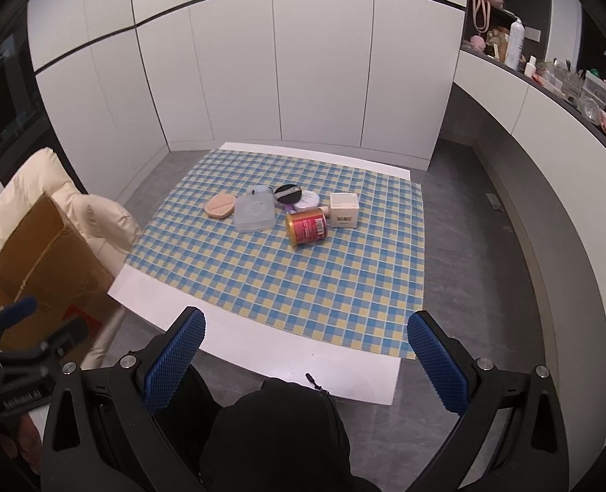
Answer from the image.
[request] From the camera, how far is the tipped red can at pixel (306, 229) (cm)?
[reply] Somewhere near 40.0 cm.
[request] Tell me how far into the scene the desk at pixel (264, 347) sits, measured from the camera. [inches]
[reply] It's 12.9 in away.
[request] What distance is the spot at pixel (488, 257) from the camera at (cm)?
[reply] I'd estimate 93.4 cm.
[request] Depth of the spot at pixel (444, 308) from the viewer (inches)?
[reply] That's 32.0 in.
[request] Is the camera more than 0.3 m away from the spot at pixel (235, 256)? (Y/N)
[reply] Y.
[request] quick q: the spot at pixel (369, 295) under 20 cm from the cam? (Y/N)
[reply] N.
